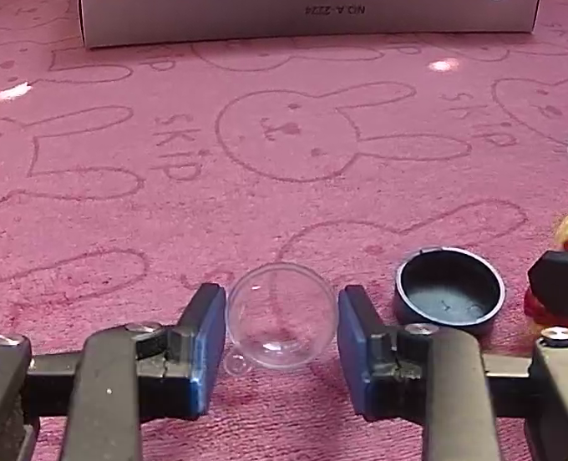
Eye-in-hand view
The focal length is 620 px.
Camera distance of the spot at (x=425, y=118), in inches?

About 11.4 in from the camera.

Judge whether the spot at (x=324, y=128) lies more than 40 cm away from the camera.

No.

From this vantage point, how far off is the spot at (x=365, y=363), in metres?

Somewhere near 0.113 m.

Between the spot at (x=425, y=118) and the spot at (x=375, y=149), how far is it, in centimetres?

It comes to 4.2 cm.

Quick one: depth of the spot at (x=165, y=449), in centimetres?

The depth is 15.1 cm.

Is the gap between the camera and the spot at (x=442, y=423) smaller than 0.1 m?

Yes.

